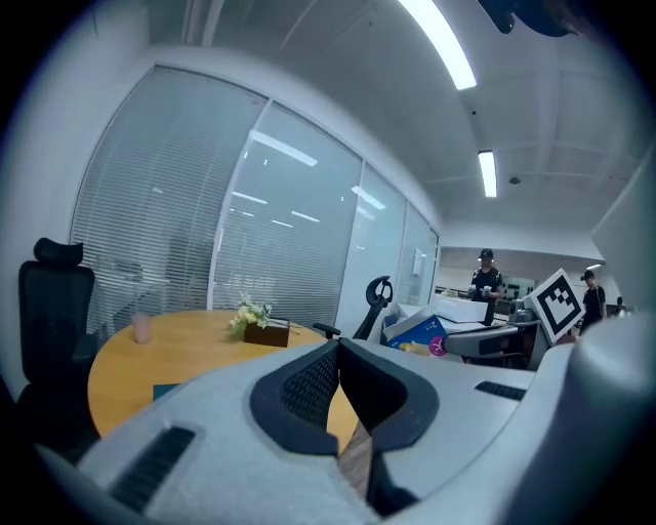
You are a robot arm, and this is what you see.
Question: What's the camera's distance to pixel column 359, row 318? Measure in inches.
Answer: 67 in.

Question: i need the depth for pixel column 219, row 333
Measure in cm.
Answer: 60 cm.

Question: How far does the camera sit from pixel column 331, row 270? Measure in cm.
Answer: 141 cm.

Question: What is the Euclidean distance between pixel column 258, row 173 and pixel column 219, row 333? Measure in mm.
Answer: 1009 mm.

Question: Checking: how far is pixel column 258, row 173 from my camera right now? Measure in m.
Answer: 0.93 m.

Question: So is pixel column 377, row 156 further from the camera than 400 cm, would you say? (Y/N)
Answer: N.

